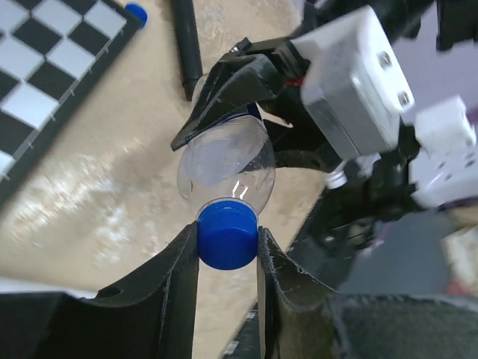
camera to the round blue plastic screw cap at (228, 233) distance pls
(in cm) 13.3
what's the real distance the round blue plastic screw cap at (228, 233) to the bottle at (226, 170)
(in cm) 4.7
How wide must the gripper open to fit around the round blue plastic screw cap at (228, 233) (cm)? 2.7
